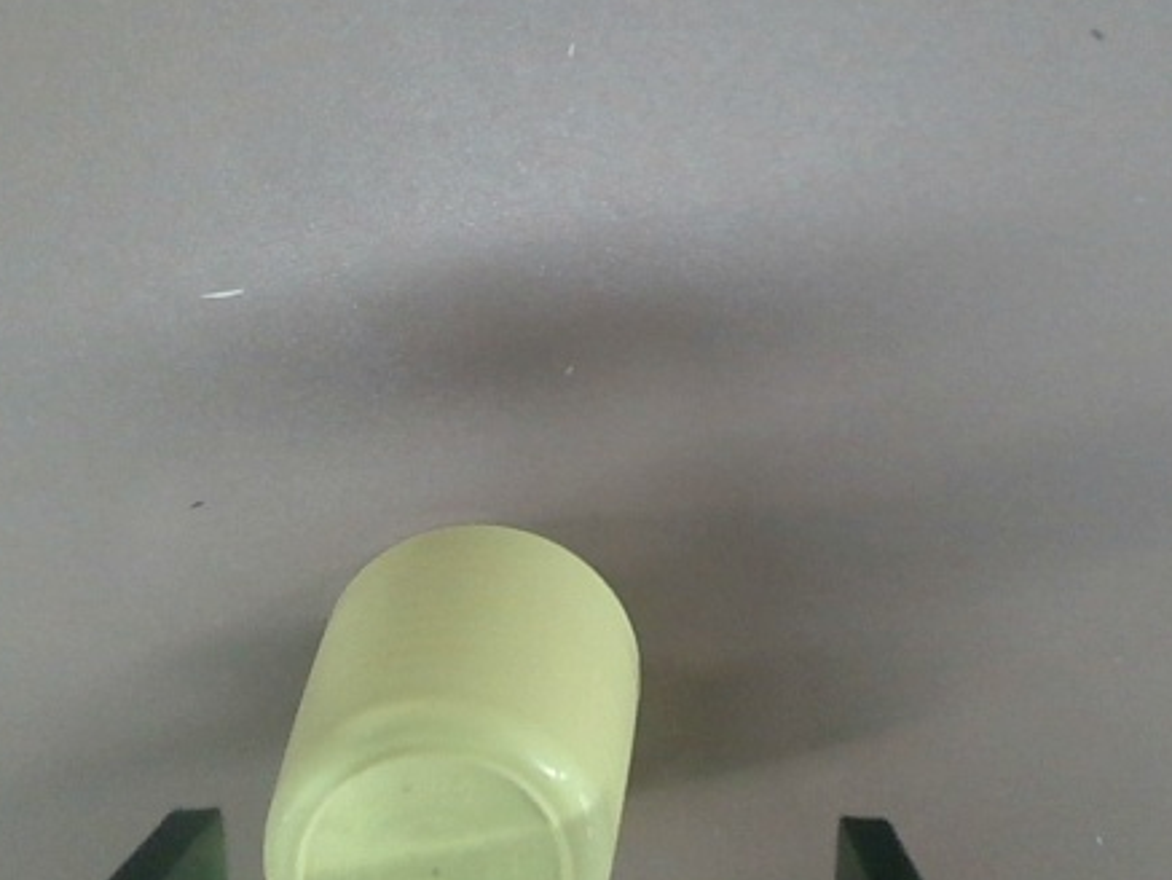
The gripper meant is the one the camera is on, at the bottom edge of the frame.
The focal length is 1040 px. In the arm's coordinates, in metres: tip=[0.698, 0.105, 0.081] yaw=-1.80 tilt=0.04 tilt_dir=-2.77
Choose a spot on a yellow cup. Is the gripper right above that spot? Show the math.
Yellow cup: pixel (459, 806)
Going straight down, the gripper lands at: (542, 839)
Error right in the image ≈ -0.013 m
Error up in the image ≈ 0.006 m
Image right, in the arm's axes = (cos(yaw), sin(yaw)) = (cos(-1.80), sin(-1.80)) = (-0.227, -0.974)
Image up, in the arm's axes = (-sin(yaw), cos(yaw)) = (0.974, -0.227)
Move = error right × image right + error up × image up = -0.013 × (-0.227, -0.974) + 0.006 × (0.974, -0.227) = (0.009, 0.011) m
Target = tip + move = (0.698, 0.105) + (0.009, 0.011) = (0.707, 0.116) m
Length of the move = √(0.009² + 0.011²) = 0.014 m
Lined up (within 0.02 m)? 0.014 < 0.02, so yes
